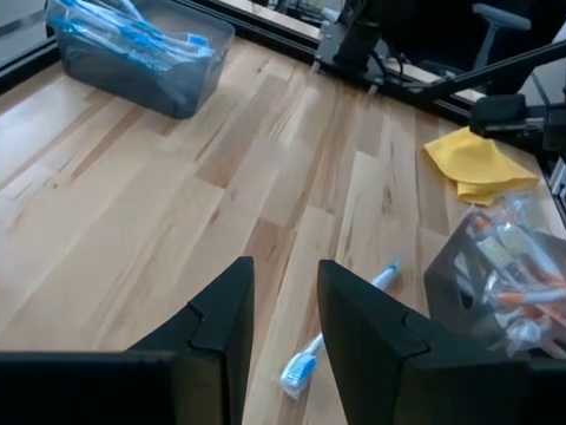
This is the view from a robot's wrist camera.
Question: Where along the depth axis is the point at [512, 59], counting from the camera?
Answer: around 63.2 centimeters

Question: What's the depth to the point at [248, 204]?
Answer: around 41.1 centimeters

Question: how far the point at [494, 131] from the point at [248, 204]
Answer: around 24.9 centimeters

